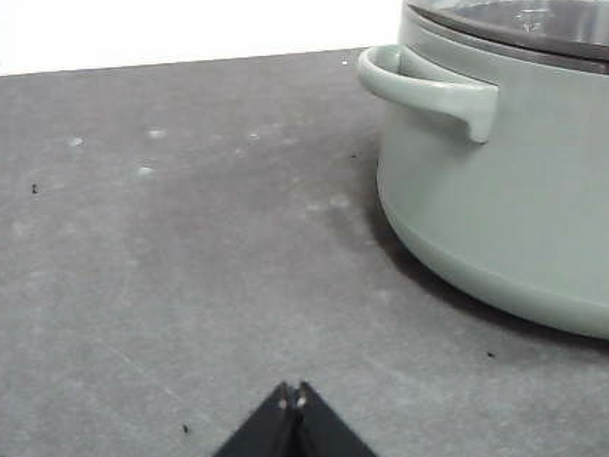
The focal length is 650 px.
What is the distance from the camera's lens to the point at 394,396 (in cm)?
28.4

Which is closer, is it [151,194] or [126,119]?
[151,194]

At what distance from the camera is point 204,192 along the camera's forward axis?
0.454 meters

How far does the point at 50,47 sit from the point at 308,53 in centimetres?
27.8

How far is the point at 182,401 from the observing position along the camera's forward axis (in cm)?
27.9

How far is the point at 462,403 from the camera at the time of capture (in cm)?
28.0

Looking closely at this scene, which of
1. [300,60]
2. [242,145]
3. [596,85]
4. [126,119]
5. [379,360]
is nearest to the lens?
[596,85]

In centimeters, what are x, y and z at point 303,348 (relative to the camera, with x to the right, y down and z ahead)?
(-0.1, 5.8, 31.1)

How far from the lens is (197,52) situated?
74.2 centimetres

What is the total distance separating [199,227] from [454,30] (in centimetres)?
19.7

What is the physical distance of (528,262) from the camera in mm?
293

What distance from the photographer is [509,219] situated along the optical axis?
0.291 m

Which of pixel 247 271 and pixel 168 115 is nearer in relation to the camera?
pixel 247 271

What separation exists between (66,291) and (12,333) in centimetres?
3.9

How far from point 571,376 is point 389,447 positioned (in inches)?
3.83

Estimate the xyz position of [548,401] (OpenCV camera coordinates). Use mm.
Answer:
(106, 76, 282)

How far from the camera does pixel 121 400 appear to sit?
27.9 cm

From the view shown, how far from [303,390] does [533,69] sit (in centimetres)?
18.8

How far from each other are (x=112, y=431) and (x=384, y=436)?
4.43 inches

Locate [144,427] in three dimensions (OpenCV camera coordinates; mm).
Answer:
(-67, 83, 266)

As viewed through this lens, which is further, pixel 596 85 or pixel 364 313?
pixel 364 313

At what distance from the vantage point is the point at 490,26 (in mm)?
276

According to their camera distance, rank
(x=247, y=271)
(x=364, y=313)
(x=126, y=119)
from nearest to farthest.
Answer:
1. (x=364, y=313)
2. (x=247, y=271)
3. (x=126, y=119)
